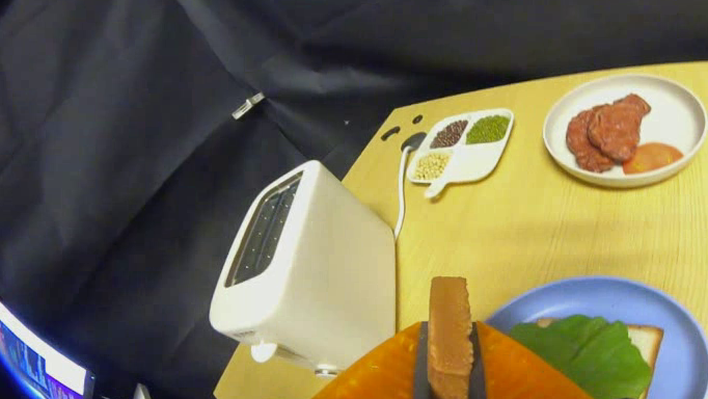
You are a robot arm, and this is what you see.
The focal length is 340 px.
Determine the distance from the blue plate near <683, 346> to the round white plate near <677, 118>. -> 30.9 cm
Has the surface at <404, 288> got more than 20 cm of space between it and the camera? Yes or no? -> yes
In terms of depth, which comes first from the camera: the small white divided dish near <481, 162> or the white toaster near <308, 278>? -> the white toaster
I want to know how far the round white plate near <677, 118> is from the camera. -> 25.3 cm
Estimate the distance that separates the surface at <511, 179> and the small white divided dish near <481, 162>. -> 5.4 cm
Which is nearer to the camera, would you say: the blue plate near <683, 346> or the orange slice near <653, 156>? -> the blue plate
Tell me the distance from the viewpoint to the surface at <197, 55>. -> 81.5 cm
